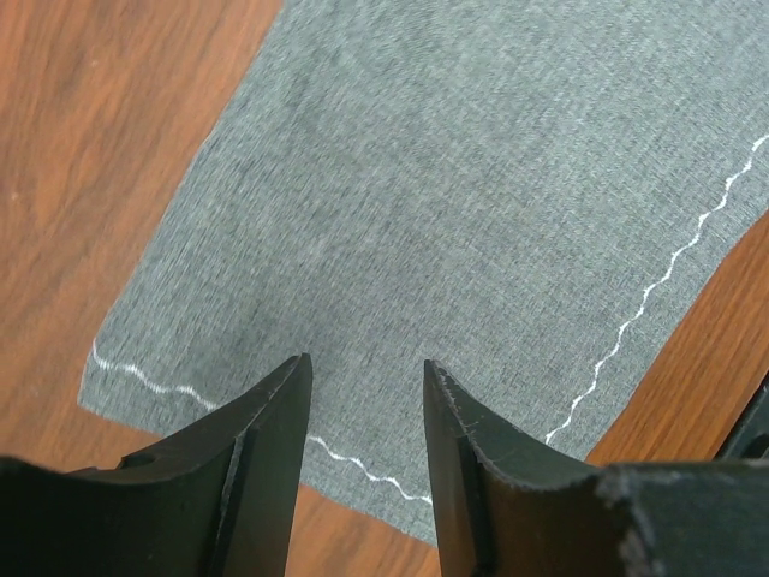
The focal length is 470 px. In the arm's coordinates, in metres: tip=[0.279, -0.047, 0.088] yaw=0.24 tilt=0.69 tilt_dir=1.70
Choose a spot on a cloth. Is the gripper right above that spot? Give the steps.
Cloth: at (498, 189)
Going straight down, the gripper lands at: (357, 318)
Error right in the image ~ 0.066 m
Error up in the image ~ 0.061 m
Image right, in the arm's axes = (cos(yaw), sin(yaw)) = (cos(0.24), sin(0.24)) = (0.971, 0.238)
Image up, in the arm's axes = (-sin(yaw), cos(yaw)) = (-0.238, 0.971)
Move = error right * image right + error up * image up = 0.066 * (0.971, 0.238) + 0.061 * (-0.238, 0.971) = (0.050, 0.075) m
New position = tip + move = (0.279, -0.047) + (0.050, 0.075) = (0.329, 0.028) m
Distance to move = sqrt(0.050**2 + 0.075**2) = 0.090 m
Lined up (within 0.02 m)? 0.090 >= 0.02, so no
